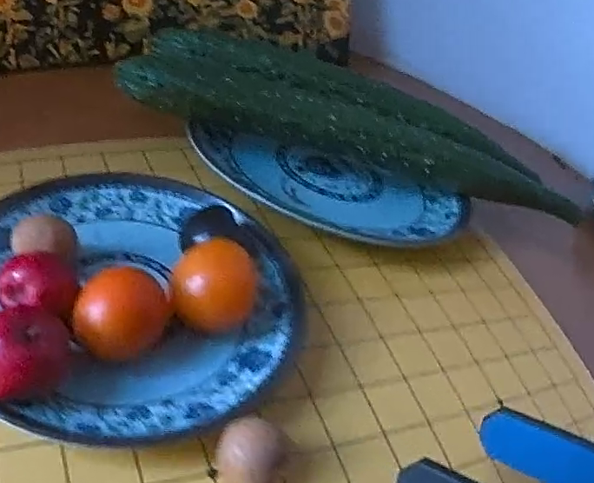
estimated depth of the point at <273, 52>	33.0 cm
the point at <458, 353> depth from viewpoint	24.4 cm
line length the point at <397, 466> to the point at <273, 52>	25.4 cm
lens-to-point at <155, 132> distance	32.8 cm
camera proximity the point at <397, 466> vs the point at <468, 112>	the point at <397, 466>
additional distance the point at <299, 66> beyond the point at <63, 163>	5.4 cm
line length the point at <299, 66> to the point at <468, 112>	30.2 cm
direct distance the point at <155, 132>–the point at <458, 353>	22.0 cm
